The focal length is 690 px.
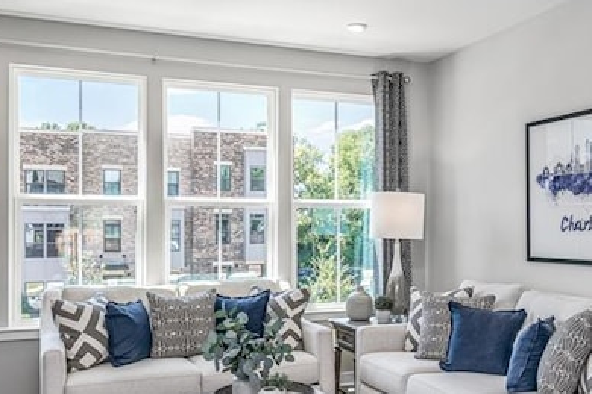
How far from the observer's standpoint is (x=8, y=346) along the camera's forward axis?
4.64m

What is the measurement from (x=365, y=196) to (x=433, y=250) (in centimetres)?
71

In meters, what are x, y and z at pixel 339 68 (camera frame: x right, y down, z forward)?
(0.35, -1.01, 5.45)

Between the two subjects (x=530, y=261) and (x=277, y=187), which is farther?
(x=277, y=187)

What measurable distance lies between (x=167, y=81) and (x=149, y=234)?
110 centimetres

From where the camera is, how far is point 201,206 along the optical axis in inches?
202

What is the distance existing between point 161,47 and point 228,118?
2.25 ft

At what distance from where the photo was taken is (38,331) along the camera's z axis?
4681mm

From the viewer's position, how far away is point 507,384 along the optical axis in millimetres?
3197

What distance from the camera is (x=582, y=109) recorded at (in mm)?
3892

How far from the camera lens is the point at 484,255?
190 inches

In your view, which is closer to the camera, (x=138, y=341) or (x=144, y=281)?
(x=138, y=341)

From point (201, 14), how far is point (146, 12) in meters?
0.34

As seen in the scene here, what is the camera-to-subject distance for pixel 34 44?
4.72 m

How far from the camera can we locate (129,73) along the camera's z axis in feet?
16.3

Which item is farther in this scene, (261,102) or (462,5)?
(261,102)

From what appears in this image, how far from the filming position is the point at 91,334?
13.2ft

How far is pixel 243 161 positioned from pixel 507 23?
215 cm

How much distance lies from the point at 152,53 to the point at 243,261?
1624mm

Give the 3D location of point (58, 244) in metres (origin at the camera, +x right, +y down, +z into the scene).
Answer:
(-1.59, 0.33, 4.84)

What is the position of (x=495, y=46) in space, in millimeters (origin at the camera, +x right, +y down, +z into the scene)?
(1397, -1059, 4739)
